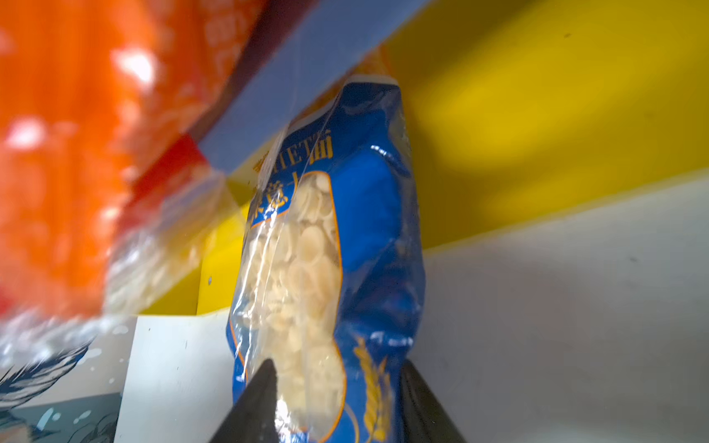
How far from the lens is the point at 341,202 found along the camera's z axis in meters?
0.102

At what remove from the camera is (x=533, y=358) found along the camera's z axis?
0.133 metres

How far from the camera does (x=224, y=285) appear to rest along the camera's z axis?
31.6cm

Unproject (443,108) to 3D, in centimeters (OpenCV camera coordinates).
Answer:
(5.5, -6.6, 17.6)

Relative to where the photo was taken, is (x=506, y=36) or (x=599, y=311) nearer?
(x=599, y=311)

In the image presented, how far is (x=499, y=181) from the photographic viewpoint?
0.479 ft

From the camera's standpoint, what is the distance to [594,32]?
132 mm

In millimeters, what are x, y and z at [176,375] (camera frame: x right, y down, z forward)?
(-246, 197, 374)

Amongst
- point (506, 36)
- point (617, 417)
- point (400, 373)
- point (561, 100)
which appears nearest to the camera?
point (400, 373)

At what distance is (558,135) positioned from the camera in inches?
5.26

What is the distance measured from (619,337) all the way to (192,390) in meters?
0.402

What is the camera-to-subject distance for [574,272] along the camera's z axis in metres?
0.129

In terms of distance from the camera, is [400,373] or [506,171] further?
[506,171]

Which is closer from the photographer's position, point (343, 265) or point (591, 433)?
point (343, 265)

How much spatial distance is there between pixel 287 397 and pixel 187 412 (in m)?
0.344

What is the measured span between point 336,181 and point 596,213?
11.4 centimetres

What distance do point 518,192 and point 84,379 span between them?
2.565 ft

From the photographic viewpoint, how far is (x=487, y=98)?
6.25 inches

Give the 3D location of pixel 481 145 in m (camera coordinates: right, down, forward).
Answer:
(0.068, -0.039, 0.156)

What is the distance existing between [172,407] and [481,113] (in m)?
0.467

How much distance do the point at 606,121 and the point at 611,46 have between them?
33 mm

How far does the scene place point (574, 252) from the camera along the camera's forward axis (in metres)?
0.131

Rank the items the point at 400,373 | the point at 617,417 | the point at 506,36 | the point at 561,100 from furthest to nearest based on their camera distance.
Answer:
the point at 506,36
the point at 561,100
the point at 617,417
the point at 400,373
